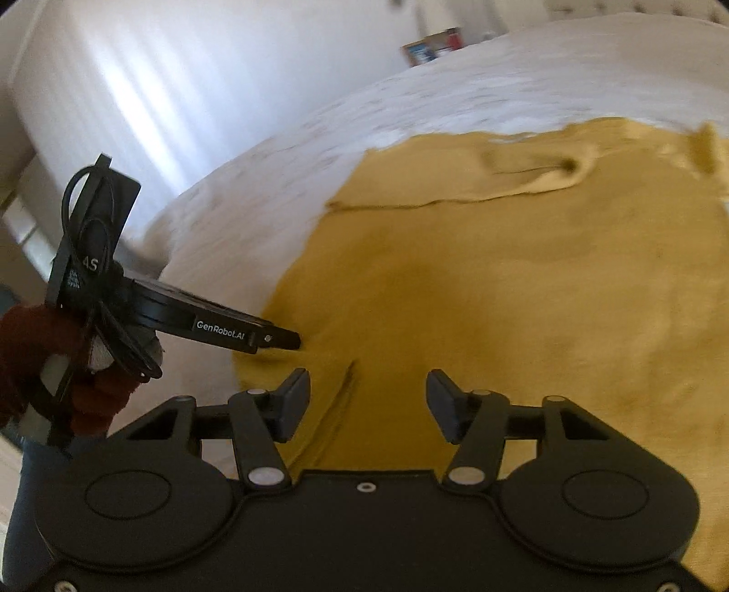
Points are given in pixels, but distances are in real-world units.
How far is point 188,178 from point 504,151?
1290mm

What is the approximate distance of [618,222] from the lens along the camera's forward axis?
173mm

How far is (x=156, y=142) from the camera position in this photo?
3.426 ft

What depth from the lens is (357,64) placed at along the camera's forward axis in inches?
49.01

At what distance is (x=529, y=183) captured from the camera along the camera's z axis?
0.241 metres

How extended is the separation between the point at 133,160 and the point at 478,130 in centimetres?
135.2

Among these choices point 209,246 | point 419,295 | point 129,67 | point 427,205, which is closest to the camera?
point 419,295

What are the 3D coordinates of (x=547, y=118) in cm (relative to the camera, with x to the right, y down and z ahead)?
(22.0, -23.0, 33.4)

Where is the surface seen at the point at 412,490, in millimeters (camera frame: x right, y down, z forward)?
(7, 34, 54)

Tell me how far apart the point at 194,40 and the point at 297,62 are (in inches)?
17.79

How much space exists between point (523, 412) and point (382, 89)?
85.9 cm

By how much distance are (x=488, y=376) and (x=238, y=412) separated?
0.110 m

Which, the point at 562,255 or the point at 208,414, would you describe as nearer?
the point at 208,414

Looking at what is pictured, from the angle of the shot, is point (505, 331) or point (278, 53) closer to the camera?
point (505, 331)

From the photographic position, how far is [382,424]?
0.510ft

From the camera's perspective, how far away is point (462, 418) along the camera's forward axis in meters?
0.094

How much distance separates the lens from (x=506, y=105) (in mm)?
406

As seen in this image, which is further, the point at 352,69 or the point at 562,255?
the point at 352,69

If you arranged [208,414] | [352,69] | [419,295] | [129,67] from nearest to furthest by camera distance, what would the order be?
[208,414] → [419,295] → [129,67] → [352,69]

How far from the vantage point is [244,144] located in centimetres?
120.8

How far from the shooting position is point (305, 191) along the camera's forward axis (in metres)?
0.443

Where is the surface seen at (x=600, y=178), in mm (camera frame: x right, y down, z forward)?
(185, -100, 213)

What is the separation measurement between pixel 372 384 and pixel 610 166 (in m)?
0.263
